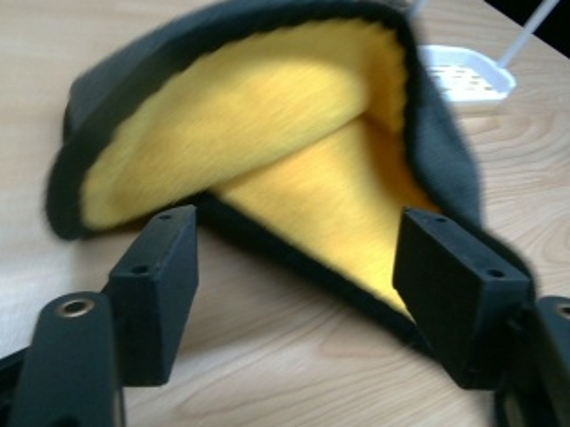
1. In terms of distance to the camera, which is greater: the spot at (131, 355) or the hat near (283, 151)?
the hat near (283, 151)
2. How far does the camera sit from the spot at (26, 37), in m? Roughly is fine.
about 0.22 m
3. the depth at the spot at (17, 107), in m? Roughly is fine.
about 0.18 m
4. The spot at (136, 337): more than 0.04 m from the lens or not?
yes
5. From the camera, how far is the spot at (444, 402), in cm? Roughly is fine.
about 17 cm
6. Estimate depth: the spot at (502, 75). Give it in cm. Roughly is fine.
about 38 cm
